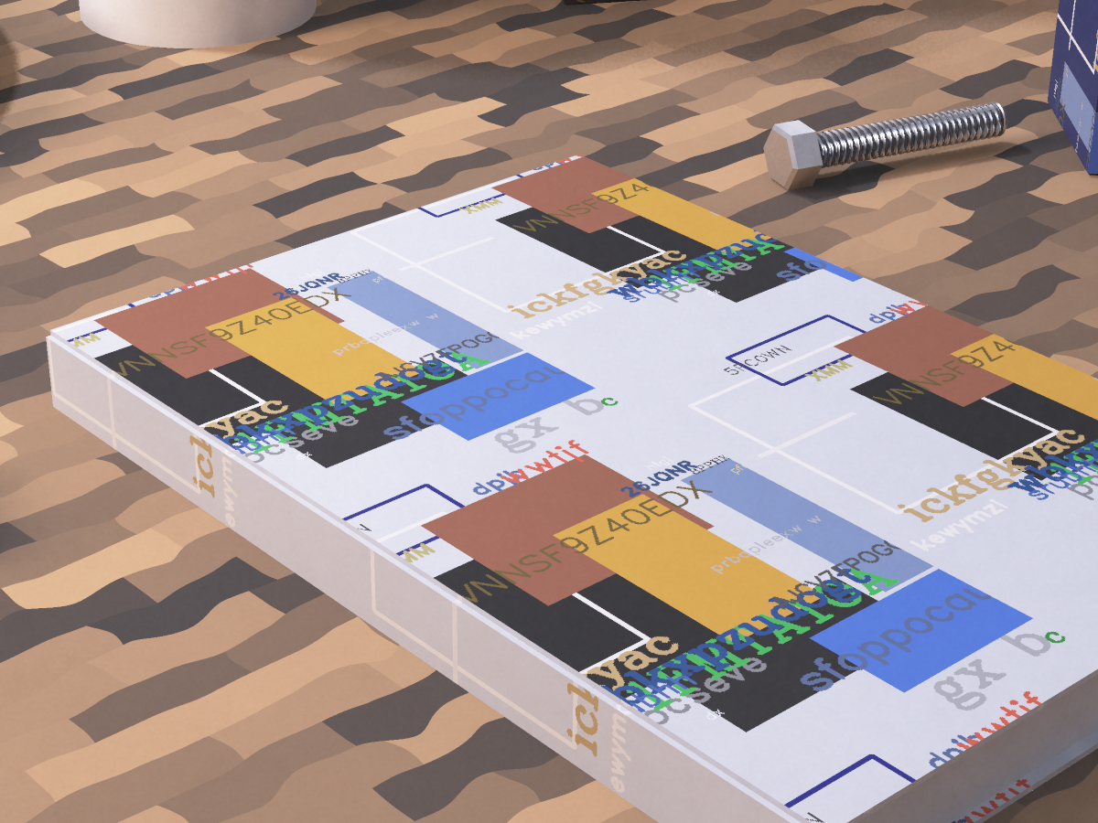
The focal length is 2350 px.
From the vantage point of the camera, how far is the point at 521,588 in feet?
1.10

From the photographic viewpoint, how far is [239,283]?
0.42m

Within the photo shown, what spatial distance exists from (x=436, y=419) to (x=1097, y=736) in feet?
0.38

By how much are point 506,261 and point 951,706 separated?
15.2cm

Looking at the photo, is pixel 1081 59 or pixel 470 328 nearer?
pixel 470 328

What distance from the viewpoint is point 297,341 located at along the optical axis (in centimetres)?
40.5

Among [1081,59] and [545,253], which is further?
[1081,59]

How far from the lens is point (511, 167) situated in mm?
512

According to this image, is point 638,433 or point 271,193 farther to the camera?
point 271,193

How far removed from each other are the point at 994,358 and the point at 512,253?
0.09 meters

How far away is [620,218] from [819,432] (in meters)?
0.09

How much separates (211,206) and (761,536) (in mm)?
186

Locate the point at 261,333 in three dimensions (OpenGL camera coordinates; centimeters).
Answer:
(-5.0, 1.4, -40.7)

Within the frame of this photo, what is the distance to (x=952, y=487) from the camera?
36.3cm

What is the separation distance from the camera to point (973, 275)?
466mm

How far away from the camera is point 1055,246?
0.48 metres

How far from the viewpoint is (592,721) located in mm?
318

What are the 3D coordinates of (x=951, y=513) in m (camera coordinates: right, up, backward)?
(0.061, -0.015, -0.356)

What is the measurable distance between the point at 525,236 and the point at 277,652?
0.12 metres

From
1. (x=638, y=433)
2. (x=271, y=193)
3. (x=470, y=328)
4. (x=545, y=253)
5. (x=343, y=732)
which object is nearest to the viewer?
(x=343, y=732)

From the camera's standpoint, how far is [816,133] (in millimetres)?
504

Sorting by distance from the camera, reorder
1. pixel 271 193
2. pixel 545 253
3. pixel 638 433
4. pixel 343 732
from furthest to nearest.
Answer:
pixel 271 193 > pixel 545 253 > pixel 638 433 > pixel 343 732

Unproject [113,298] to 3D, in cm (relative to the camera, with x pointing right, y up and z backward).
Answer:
(-8.4, 2.2, -45.3)
